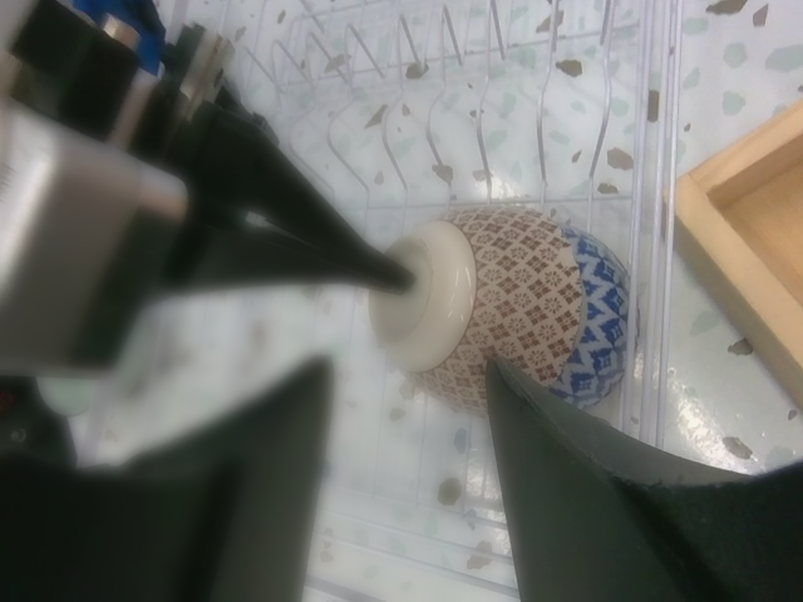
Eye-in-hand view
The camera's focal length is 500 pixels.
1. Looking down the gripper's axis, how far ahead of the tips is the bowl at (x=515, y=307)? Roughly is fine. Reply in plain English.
Roughly 6 cm ahead of the tips.
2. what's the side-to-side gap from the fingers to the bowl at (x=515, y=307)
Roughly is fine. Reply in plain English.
5 cm to the right or so.
